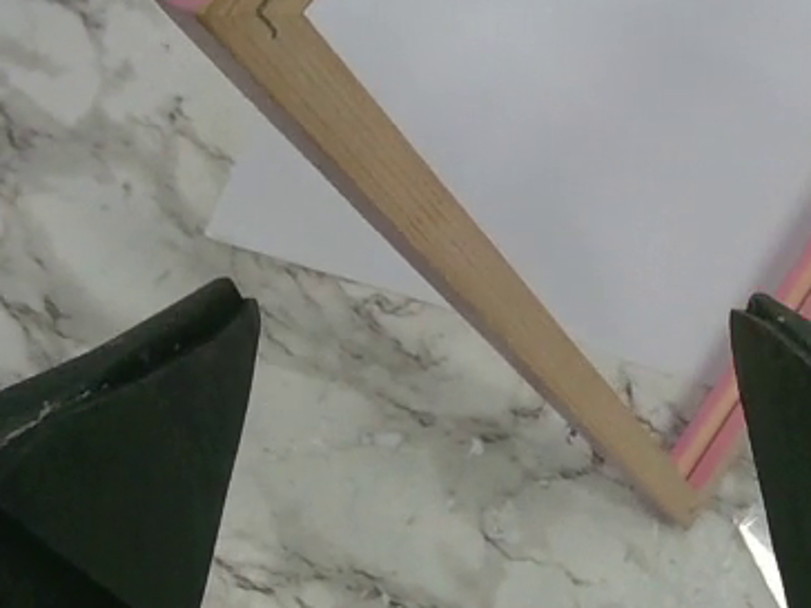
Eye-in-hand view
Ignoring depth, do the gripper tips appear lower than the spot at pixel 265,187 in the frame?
yes
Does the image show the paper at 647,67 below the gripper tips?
no
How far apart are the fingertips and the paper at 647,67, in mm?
361
